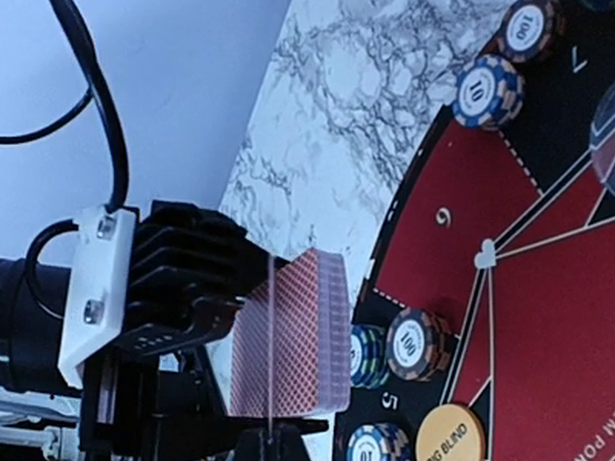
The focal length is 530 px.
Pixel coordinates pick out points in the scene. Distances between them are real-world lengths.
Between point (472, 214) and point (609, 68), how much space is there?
109 millimetres

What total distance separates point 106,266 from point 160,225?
7.1 centimetres

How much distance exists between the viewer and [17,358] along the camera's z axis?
182 mm

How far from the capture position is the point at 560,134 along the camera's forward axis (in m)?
0.238

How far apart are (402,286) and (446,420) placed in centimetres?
9.2

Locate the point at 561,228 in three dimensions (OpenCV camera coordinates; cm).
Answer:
(11.9, 0.1, 23.0)

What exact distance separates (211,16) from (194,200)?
256 mm

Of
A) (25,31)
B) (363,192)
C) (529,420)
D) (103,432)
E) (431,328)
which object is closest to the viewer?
(103,432)

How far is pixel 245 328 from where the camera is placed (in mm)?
245

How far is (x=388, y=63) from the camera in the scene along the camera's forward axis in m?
0.391

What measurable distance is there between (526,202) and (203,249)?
0.519ft

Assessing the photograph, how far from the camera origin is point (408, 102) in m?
0.361

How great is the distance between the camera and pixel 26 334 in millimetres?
182

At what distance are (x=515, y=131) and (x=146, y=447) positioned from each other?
231mm

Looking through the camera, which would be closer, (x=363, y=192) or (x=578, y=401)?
(x=578, y=401)

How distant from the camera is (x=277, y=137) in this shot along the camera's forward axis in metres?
0.559

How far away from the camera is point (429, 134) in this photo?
0.330 m

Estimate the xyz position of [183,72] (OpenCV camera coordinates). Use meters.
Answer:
(-0.155, -0.197, 0.633)

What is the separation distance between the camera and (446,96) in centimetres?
32.4

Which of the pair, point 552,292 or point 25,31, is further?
point 25,31

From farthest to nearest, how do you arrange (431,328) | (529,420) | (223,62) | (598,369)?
(223,62), (431,328), (529,420), (598,369)

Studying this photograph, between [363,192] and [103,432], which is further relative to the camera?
[363,192]

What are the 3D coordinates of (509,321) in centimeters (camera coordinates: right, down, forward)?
(9.9, 4.6, 24.7)
